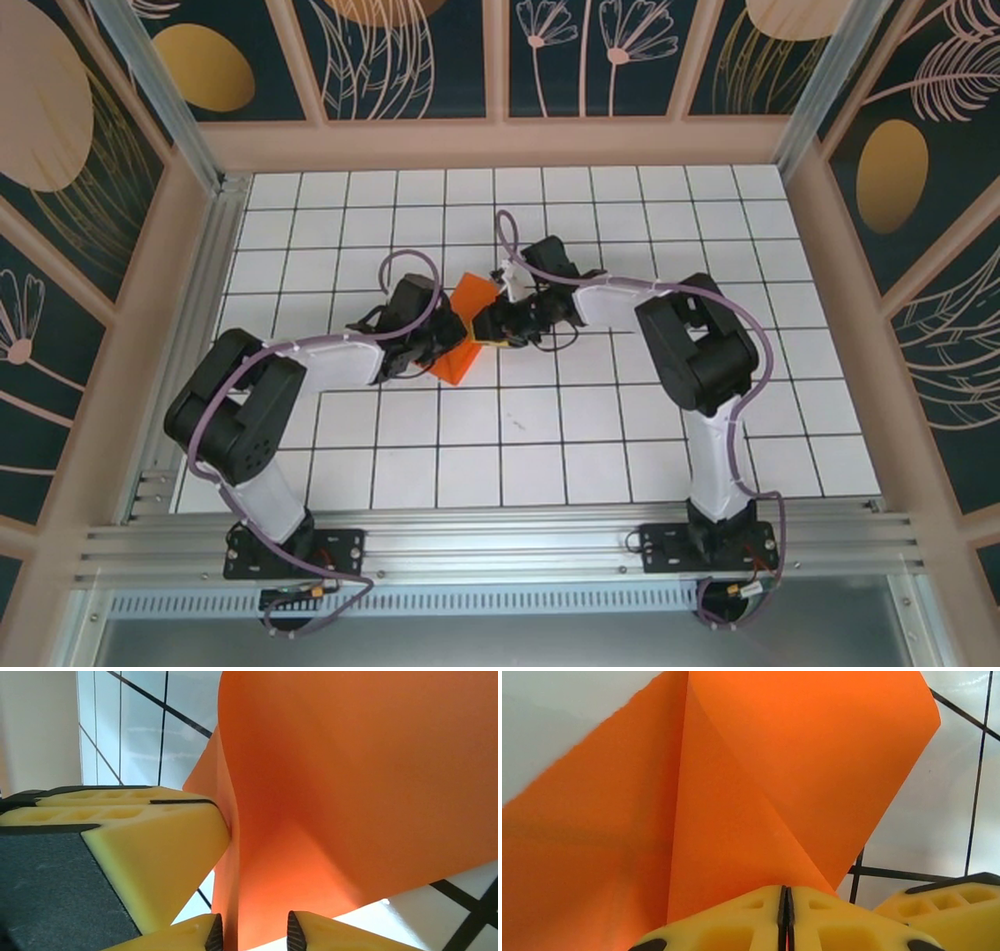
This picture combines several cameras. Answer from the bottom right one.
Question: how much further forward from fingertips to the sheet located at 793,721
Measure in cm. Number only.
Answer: 6.2

